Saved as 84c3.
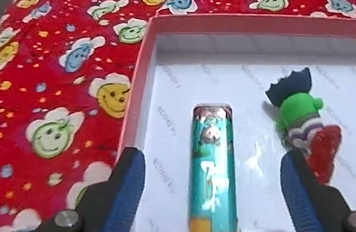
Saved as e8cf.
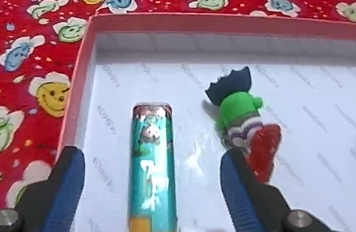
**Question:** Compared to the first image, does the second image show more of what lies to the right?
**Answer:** Yes

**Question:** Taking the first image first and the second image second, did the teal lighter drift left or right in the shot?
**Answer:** Left

